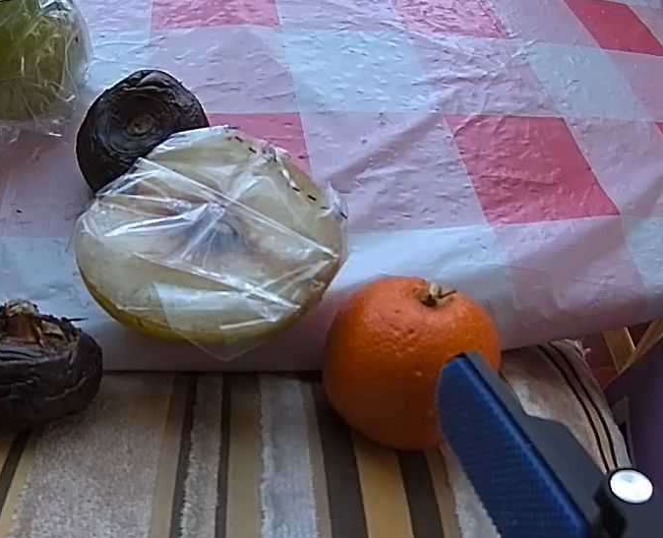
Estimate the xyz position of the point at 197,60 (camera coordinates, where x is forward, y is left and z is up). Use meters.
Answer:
(0.227, 0.052, 0.083)

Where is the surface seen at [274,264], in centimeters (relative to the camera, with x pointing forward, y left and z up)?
(14.2, 1.3, 0.1)

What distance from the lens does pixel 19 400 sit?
0.118 meters

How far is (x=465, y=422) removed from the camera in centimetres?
10.8

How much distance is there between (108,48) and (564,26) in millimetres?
232

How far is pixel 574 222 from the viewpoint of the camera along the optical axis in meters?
0.204

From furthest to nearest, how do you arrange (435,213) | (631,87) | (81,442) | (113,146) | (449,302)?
(631,87), (435,213), (113,146), (449,302), (81,442)

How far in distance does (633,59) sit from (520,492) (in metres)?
0.278

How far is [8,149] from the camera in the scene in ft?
0.611

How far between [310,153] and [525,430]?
135mm

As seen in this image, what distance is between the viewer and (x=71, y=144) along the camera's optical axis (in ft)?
0.628

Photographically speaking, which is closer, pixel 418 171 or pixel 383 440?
pixel 383 440

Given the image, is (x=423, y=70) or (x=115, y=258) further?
(x=423, y=70)

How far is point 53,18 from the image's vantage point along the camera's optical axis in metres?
0.172

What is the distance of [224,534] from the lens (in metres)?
0.113

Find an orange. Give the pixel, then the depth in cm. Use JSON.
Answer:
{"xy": [408, 358], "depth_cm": 13.5}

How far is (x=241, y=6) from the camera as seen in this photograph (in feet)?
0.836

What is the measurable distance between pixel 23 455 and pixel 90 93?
0.144 metres
